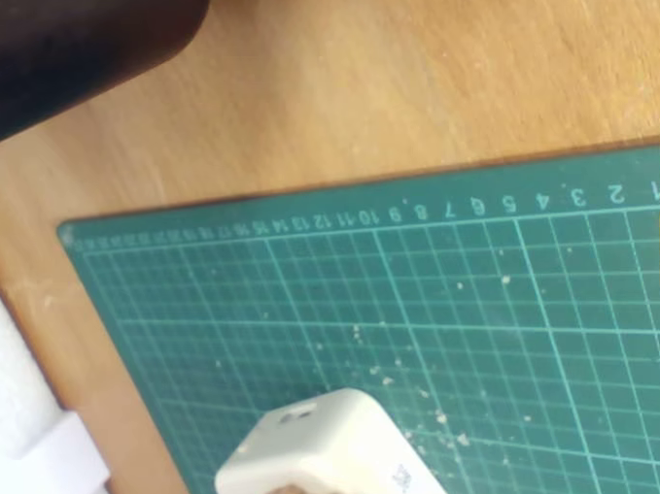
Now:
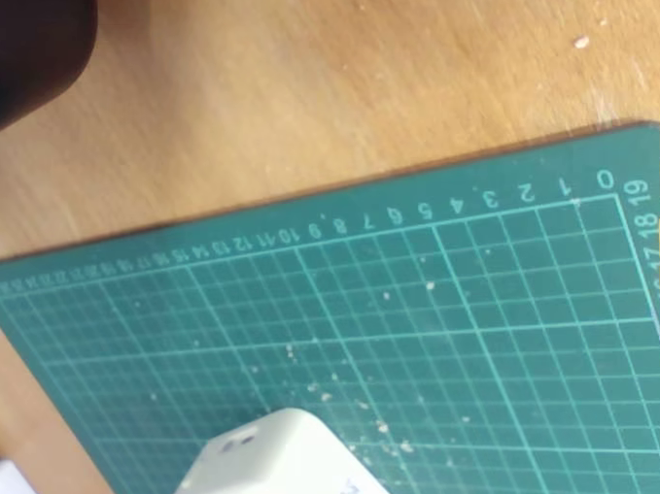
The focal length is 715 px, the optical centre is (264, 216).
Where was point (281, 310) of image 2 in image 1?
[352, 290]
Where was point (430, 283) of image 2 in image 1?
[505, 277]
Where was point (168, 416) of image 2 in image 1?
[230, 384]
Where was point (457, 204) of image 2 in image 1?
[543, 199]
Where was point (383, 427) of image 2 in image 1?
[441, 417]
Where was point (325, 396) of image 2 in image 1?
[386, 380]
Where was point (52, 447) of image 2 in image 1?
[115, 403]
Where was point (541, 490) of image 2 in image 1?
out of view
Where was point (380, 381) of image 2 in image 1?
[443, 371]
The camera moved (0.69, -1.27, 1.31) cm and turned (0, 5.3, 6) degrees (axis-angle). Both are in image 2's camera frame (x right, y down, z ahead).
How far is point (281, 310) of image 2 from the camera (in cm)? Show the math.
Same point in image 1: (352, 290)
Lens distortion: small
Corrected for the turn = (352, 290) rotated by (0, -5.3, -6) degrees = (293, 283)
Disparity in y = 283 - 310 = -27 px
Pixels from centre = 283 - 216 = 67 px
Depth = (focal length * move down - pixels from centre * move ahead) / disparity = (715 * (-1.27) - 67 * 1.31) / (-27) = (-908.05 - 87.77) / (-27) = -995.82 / (-27) = 36.9 cm
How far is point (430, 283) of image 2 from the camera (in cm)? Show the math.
Same point in image 1: (505, 277)
Lens distortion: small
Corrected for the turn = (505, 277) rotated by (0, -5.3, -6) degrees = (438, 254)
Disparity in y = 254 - 283 = -29 px
Pixels from centre = 254 - 216 = 38 px
Depth = (focal length * move down - pixels from centre * move ahead) / disparity = (715 * (-1.27) - 38 * 1.31) / (-29) = (-908.05 - 49.78) / (-29) = -957.83 / (-29) = 33.0 cm
